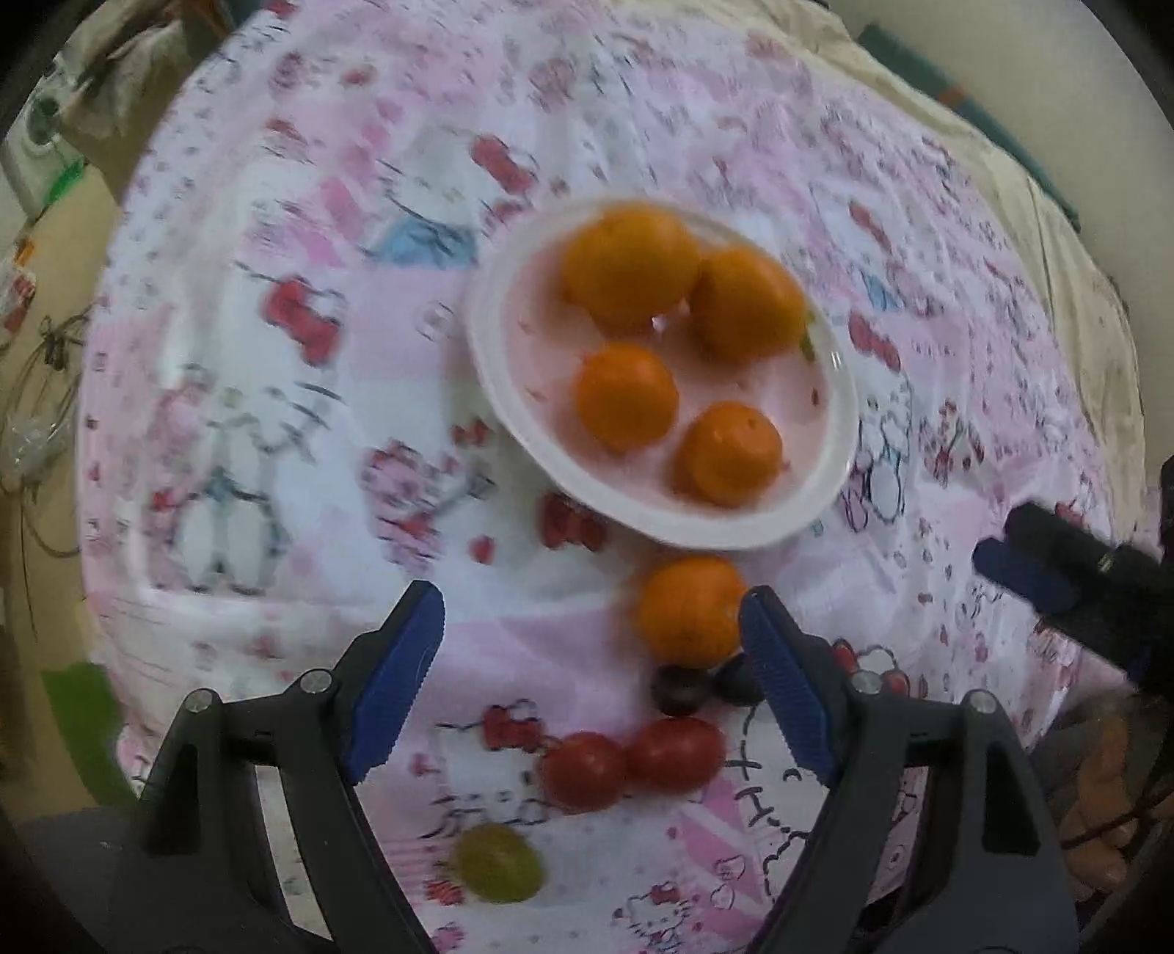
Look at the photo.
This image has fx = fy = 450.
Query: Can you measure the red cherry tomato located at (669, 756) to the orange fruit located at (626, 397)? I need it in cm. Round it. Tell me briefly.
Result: Looks like 13cm.
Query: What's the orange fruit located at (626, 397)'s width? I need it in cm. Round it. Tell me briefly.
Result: 4cm or so.
